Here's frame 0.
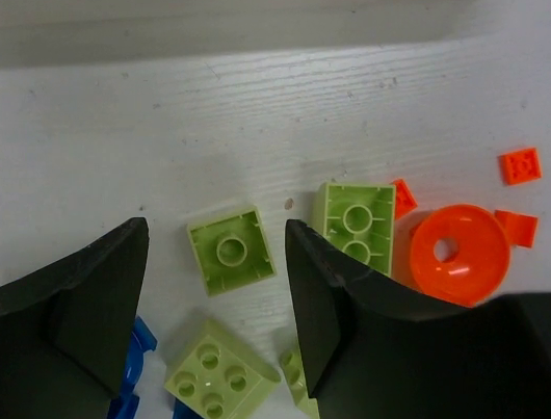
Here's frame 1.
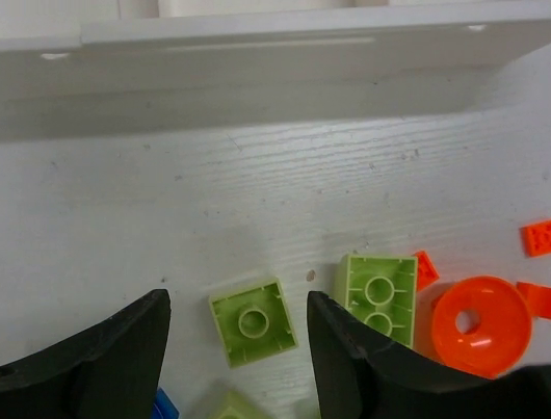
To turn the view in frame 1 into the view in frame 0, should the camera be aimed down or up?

Down.

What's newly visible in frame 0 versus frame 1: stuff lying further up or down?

Down.

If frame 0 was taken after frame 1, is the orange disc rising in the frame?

Yes.

